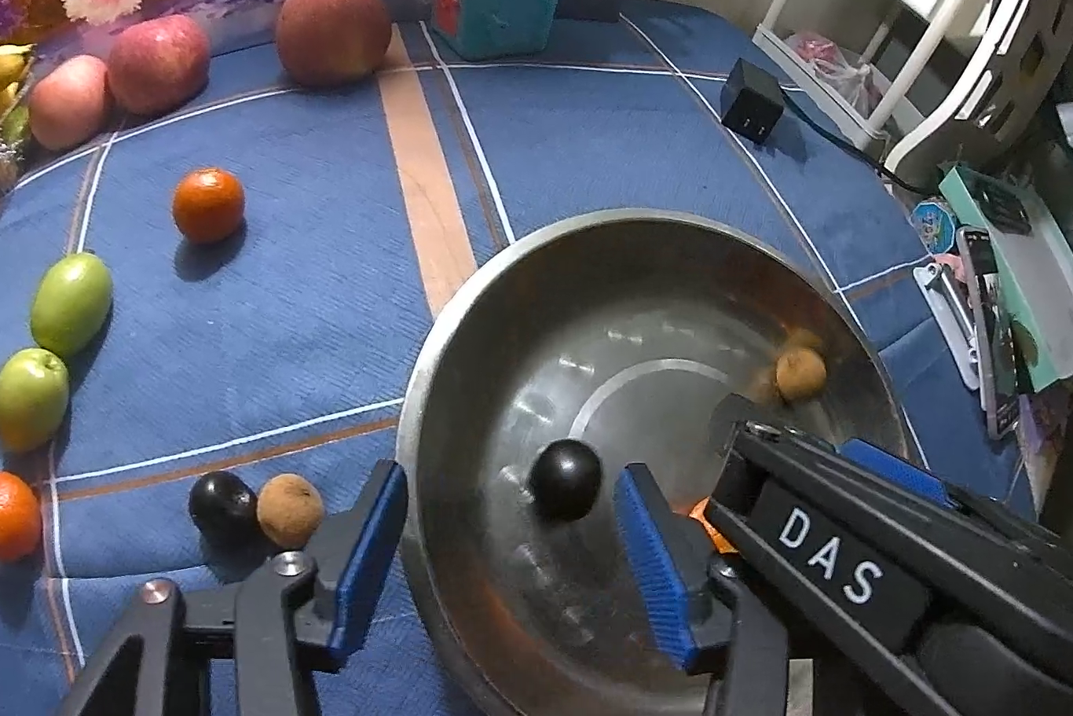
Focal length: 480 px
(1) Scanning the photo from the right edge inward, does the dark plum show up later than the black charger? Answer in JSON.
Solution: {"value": "yes"}
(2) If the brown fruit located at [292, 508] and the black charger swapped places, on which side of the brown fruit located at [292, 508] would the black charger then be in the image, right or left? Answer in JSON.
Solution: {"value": "left"}
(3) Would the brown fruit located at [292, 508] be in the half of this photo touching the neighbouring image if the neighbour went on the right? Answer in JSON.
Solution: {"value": "no"}
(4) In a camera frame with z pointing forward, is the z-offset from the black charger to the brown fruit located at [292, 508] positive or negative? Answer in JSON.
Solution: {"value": "negative"}
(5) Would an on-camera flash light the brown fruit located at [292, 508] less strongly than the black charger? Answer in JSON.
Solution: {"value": "no"}
